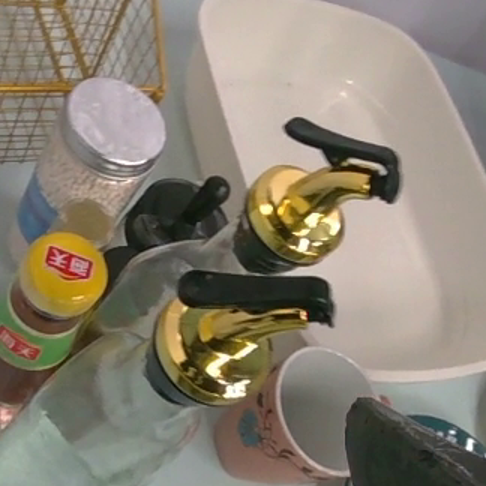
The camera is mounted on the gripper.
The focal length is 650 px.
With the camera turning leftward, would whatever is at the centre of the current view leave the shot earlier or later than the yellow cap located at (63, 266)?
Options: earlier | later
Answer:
earlier
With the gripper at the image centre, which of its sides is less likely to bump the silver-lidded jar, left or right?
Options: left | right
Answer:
right
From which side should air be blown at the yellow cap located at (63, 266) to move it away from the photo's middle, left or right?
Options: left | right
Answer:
right
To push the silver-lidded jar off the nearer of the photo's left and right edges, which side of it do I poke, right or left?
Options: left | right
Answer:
right
